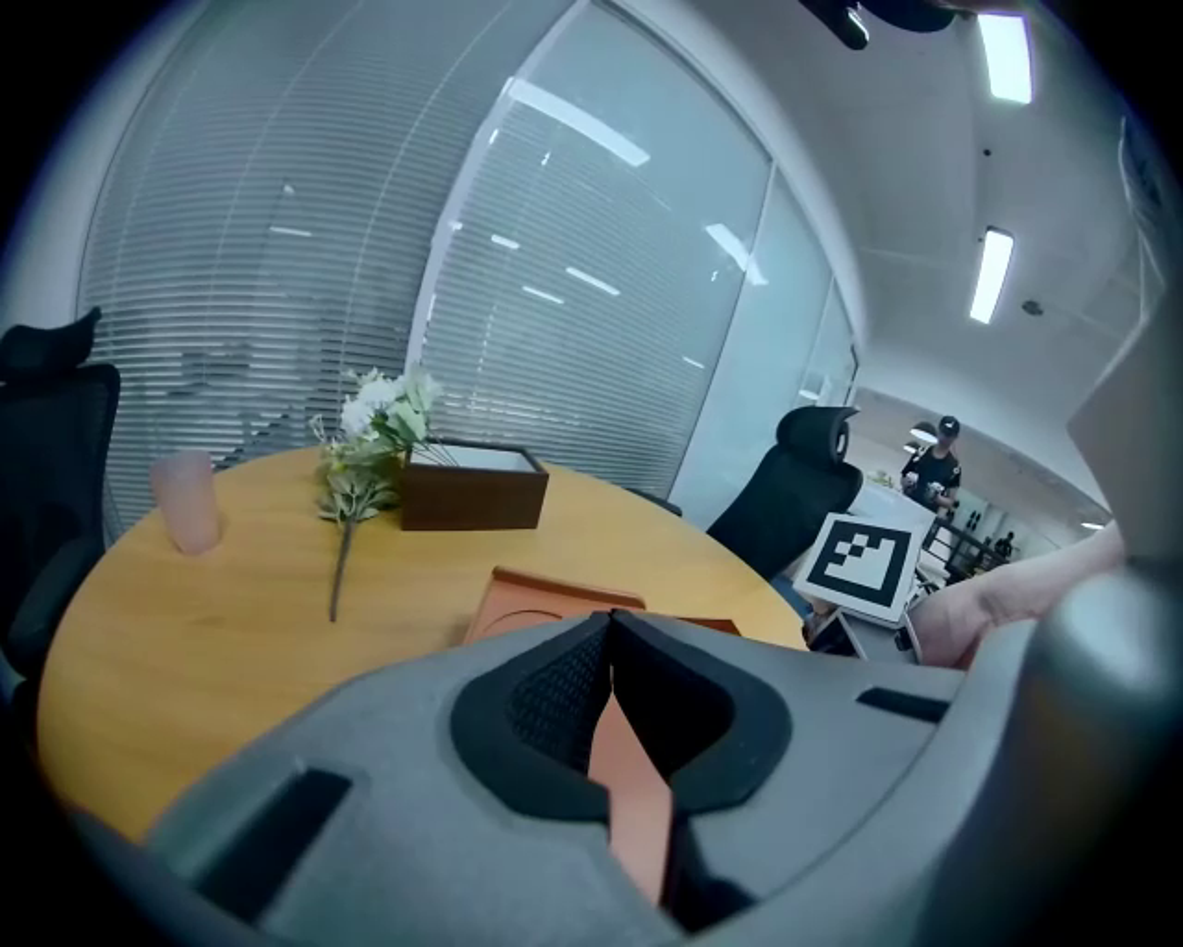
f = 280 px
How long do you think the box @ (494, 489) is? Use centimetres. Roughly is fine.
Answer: Approximately 20 centimetres.
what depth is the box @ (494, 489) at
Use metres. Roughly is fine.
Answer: Depth: 0.37 metres.
